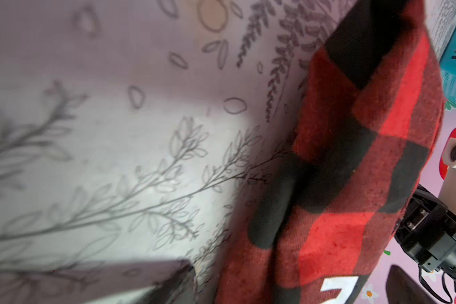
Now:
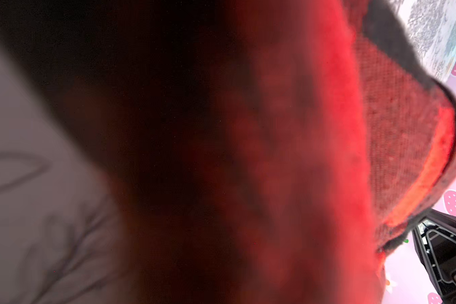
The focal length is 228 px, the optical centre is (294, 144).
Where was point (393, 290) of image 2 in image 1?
[374, 301]
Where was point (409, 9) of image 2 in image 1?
hidden
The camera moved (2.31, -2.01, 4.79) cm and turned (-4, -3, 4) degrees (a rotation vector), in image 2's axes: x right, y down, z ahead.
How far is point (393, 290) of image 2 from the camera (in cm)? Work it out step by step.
In image 1: (374, 301)
Lens distortion: small, but non-square pixels can throw off triangulation
Depth ≈ 72.5 cm
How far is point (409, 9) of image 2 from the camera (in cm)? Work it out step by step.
In image 1: hidden, so can't triangulate
Depth ≈ 13.1 cm
